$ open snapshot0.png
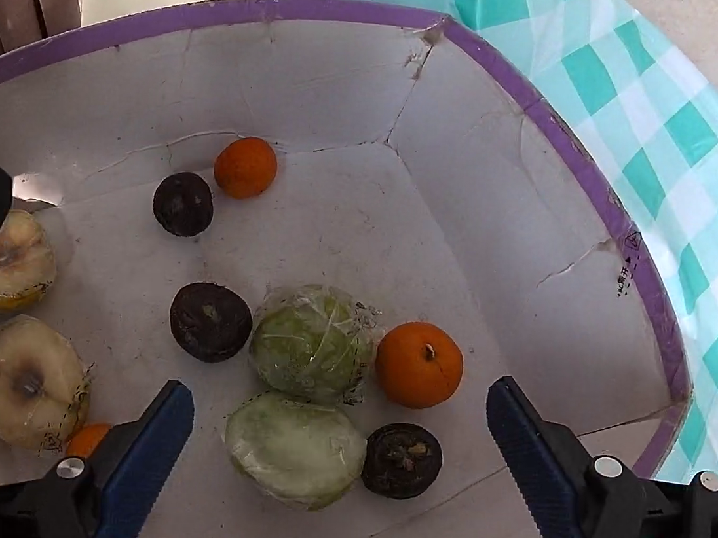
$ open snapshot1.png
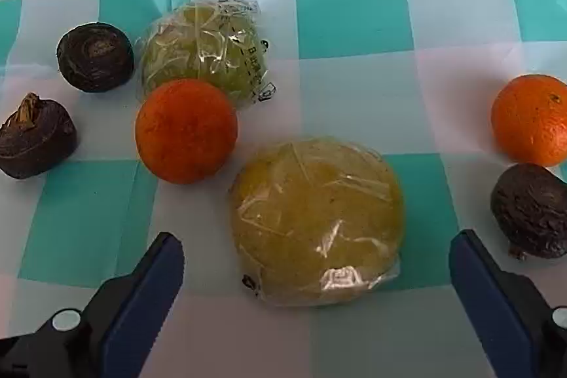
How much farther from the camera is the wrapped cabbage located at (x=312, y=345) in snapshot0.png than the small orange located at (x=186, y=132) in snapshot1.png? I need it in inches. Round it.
2 inches
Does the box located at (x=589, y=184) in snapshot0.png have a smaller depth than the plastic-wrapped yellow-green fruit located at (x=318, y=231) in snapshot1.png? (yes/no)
no
